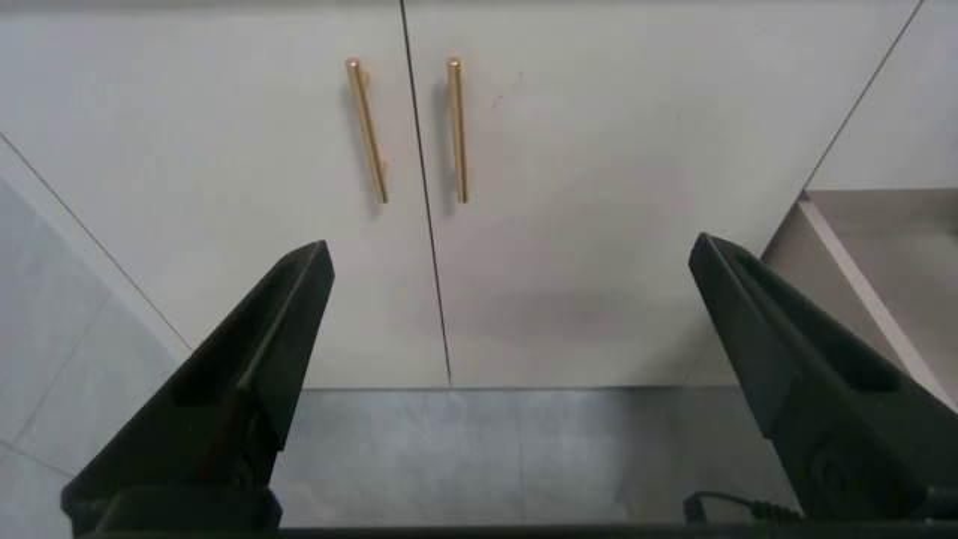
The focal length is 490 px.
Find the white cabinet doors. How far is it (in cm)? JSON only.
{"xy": [404, 128], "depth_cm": 44.3}
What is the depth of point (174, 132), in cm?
44.7
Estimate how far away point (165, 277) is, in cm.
60.8
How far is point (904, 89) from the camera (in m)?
0.42
